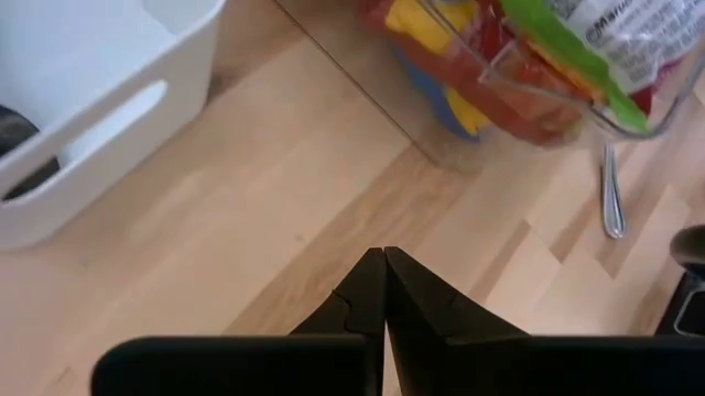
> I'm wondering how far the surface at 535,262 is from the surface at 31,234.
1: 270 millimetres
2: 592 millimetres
1: 270 millimetres
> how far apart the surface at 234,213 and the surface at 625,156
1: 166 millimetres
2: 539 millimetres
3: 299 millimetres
3: 299 millimetres
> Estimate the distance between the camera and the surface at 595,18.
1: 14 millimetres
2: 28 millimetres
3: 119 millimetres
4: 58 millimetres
3: 119 millimetres
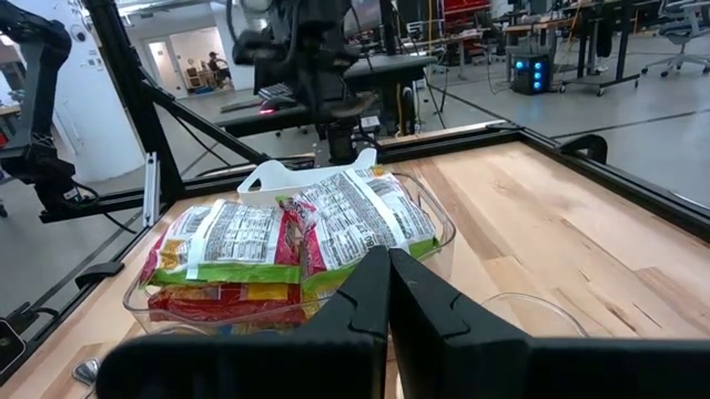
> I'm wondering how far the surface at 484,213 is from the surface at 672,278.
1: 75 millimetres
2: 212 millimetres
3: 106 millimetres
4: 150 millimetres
2: 212 millimetres
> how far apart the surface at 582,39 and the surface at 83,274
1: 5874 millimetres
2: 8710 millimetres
1: 5874 millimetres
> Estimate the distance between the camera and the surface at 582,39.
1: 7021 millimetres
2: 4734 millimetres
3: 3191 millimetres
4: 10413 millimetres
2: 4734 millimetres
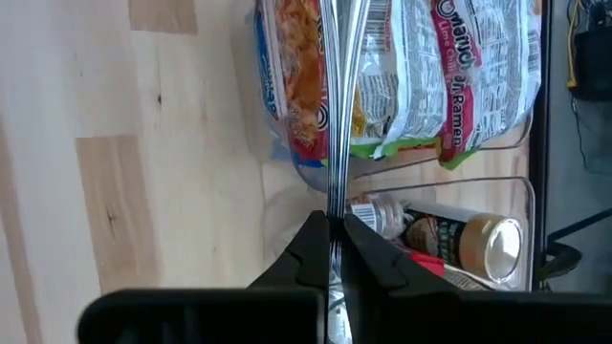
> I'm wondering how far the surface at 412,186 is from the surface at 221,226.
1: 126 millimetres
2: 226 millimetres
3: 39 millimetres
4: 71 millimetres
2: 226 millimetres
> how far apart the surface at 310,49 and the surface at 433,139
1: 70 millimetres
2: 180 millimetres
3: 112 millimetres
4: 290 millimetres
3: 112 millimetres
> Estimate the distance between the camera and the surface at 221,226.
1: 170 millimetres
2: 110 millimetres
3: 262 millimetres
3: 262 millimetres
